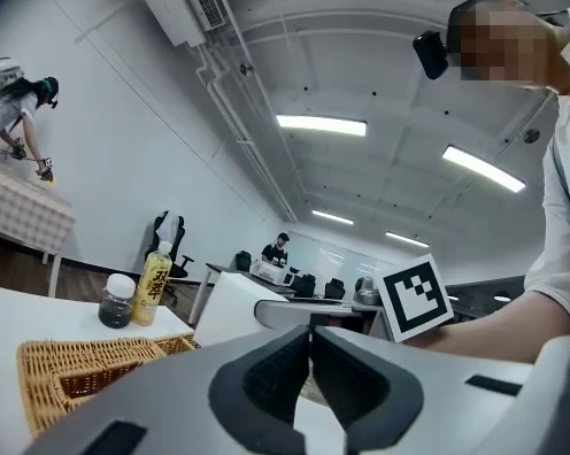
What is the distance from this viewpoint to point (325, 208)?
19.015 feet

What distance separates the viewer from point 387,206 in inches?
173.89

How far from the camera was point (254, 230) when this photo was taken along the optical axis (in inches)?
190.00

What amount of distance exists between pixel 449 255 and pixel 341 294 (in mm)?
3952

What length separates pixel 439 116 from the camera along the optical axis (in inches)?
65.52

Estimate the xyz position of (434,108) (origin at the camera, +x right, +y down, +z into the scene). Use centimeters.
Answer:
(194.8, -171.1, 161.7)

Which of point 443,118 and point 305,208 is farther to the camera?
point 305,208

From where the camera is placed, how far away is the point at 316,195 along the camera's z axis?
5709 millimetres

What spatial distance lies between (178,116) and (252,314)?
9.845ft

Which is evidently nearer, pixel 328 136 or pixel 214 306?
pixel 214 306

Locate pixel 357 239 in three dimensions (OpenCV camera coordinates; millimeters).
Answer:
(2272, 356, 5098)

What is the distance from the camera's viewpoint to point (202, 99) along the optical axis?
2.35m

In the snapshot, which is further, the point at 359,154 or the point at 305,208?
the point at 305,208

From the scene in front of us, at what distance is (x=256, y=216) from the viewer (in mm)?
4748

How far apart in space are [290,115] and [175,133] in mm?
1628

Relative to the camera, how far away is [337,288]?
347.9 cm

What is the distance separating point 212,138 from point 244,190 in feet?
4.62
